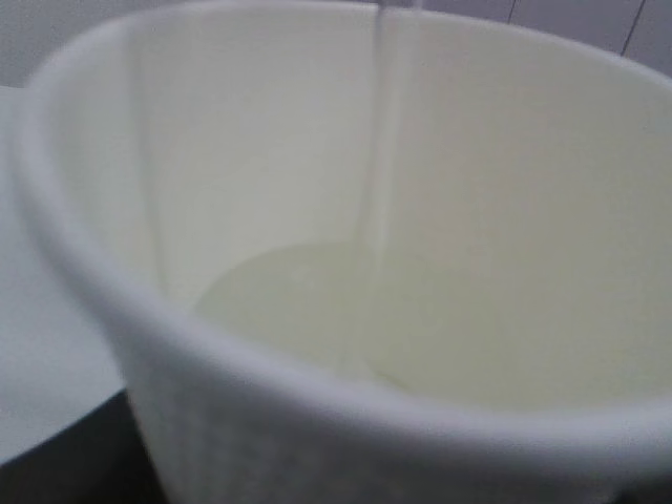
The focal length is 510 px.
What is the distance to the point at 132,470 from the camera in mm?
86

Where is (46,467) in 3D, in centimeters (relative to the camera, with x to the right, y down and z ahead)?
(-3.8, 3.1, 6.9)

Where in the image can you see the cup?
(264, 420)

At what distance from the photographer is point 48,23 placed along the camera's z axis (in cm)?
55.5

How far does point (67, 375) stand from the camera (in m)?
0.227

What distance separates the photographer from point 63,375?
0.745 ft

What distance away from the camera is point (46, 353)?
236mm

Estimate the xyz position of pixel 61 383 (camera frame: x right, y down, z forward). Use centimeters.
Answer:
(-11.8, 6.4, 22.3)

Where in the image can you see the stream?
(376, 158)

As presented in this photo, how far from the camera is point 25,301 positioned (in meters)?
0.261

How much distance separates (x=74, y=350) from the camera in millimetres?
239

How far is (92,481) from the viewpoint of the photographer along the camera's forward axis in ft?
0.242
